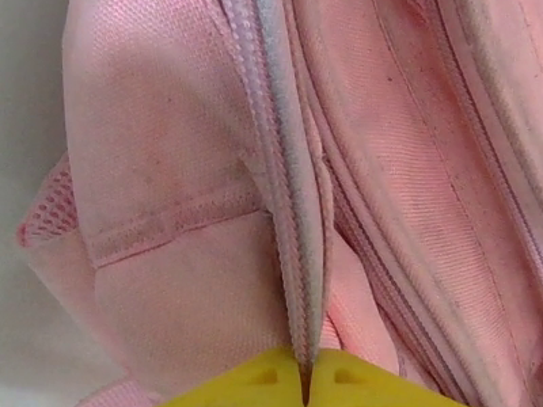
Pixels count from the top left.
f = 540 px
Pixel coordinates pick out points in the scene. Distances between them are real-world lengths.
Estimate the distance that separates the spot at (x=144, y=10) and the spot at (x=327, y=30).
around 3.5 centimeters
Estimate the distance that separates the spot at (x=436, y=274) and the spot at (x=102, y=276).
around 7.2 centimeters
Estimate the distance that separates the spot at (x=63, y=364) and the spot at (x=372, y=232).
around 10.8 centimeters
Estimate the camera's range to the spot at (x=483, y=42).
around 11.0 centimeters
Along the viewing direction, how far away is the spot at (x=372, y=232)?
around 11.2 centimeters
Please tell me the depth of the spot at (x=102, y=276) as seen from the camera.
around 10.9 centimeters
